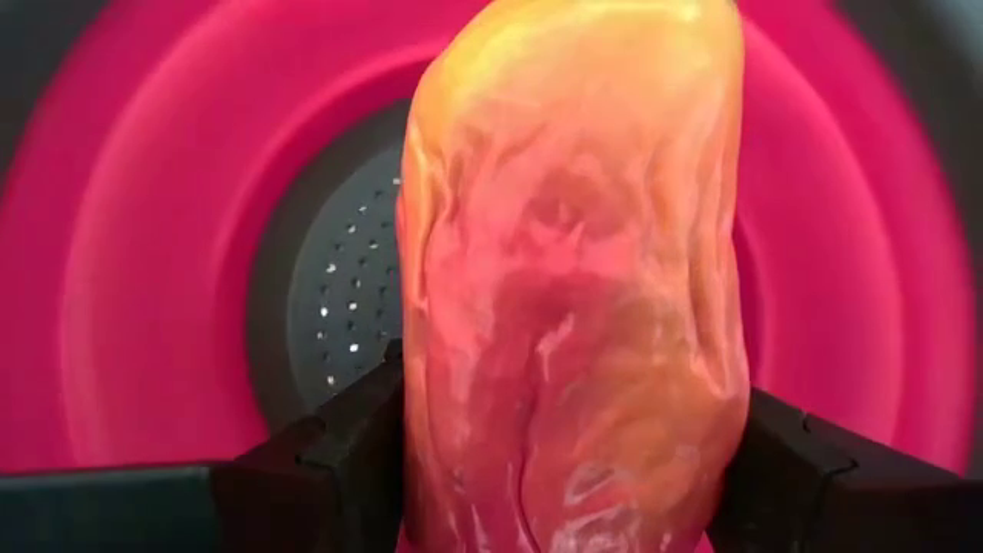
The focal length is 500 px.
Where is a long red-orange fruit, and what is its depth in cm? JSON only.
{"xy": [578, 277], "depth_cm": 5.7}
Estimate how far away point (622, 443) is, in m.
0.057
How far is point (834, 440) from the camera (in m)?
0.066
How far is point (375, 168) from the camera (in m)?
0.138
